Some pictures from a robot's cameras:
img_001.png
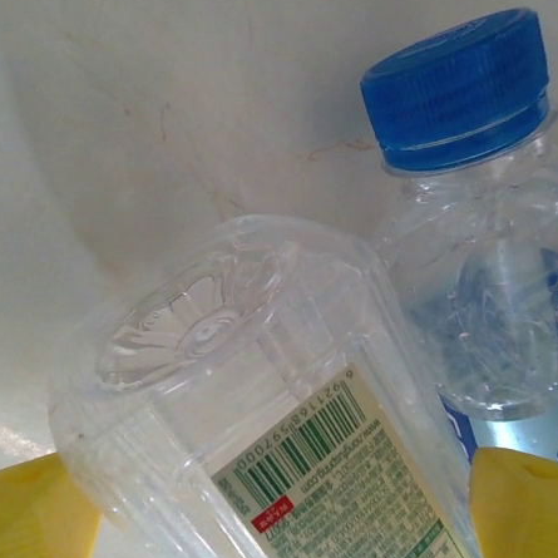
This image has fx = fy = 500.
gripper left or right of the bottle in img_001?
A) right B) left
B)
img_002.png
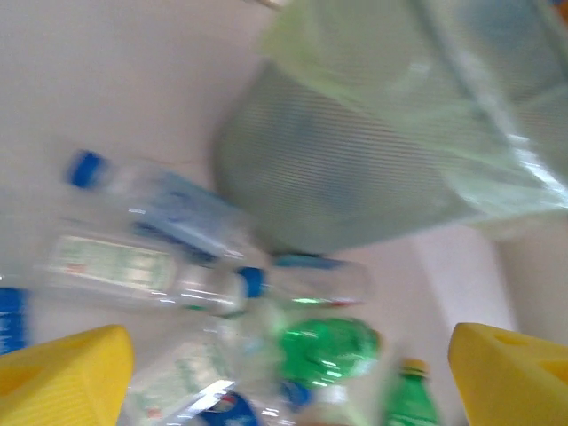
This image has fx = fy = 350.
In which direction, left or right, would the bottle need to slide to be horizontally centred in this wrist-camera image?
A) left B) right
B)
